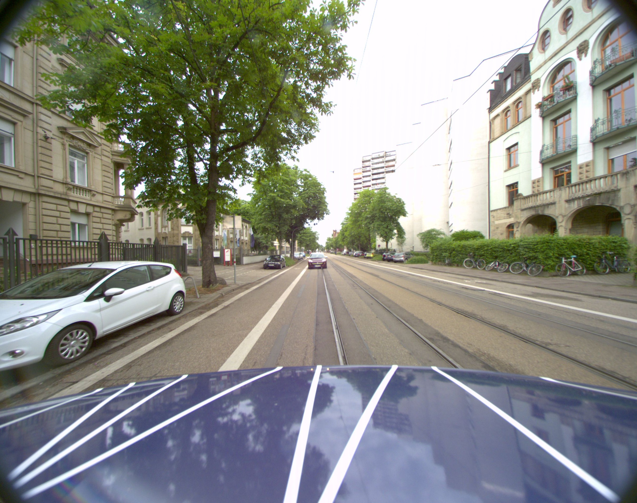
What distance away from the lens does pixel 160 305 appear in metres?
5.29

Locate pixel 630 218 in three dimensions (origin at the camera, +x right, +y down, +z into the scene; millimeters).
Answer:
(15317, -1746, 11035)

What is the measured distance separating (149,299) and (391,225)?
1368 inches

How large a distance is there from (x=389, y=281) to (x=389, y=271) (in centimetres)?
612

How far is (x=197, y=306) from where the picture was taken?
7254 millimetres

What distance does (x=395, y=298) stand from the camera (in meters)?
7.47

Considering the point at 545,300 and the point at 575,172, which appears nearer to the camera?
the point at 545,300

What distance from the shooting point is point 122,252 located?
989cm

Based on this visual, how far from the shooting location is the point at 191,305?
7.47 m

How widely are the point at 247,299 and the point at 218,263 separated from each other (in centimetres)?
1994

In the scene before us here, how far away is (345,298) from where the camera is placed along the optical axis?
7604mm

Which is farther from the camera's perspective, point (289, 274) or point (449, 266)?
point (449, 266)

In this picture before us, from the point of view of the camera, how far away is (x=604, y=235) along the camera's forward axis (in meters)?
13.4

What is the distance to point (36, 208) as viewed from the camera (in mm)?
11542

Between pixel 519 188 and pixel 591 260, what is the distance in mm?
10962

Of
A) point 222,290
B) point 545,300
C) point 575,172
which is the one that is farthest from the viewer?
point 575,172

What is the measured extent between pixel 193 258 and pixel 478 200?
3483cm

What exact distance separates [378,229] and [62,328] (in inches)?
1407

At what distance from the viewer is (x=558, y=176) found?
1739cm

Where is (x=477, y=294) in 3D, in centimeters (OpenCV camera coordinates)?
(559, 144, 792)

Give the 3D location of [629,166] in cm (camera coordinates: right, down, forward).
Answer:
(1565, -442, 1129)

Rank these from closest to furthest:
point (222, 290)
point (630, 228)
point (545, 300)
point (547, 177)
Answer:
1. point (545, 300)
2. point (222, 290)
3. point (630, 228)
4. point (547, 177)
